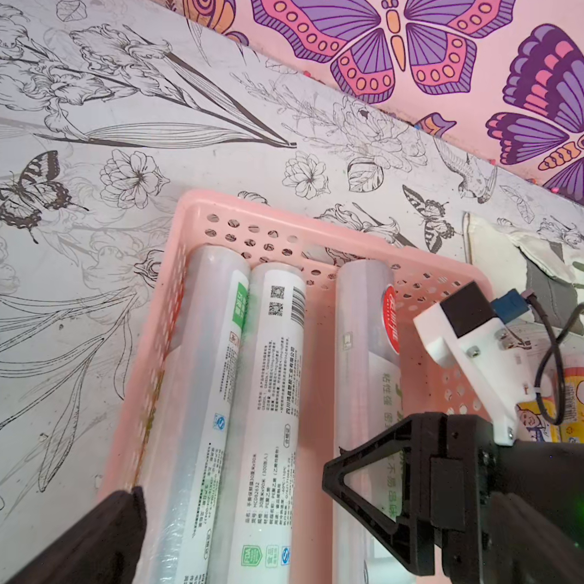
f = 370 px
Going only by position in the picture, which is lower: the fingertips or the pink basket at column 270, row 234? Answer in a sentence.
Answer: The fingertips are lower in the picture.
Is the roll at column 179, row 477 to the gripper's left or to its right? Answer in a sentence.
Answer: Relative to the end effector, the roll at column 179, row 477 falls on the left.
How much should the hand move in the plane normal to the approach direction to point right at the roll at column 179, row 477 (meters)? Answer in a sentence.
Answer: Move the gripper 0.077 m to the left and 0.084 m down.
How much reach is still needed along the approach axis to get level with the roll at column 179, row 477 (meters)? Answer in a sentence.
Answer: The forward distance from the fingertips along the approach axis to the roll at column 179, row 477 is 0.080 m.
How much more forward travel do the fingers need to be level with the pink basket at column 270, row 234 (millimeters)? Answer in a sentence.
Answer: The pink basket at column 270, row 234 lies ahead of the gripper tips, along the gripper axis, by 204 mm.
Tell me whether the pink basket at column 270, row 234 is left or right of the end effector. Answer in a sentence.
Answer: In the photo, the pink basket at column 270, row 234 is found to the left of the gripper.
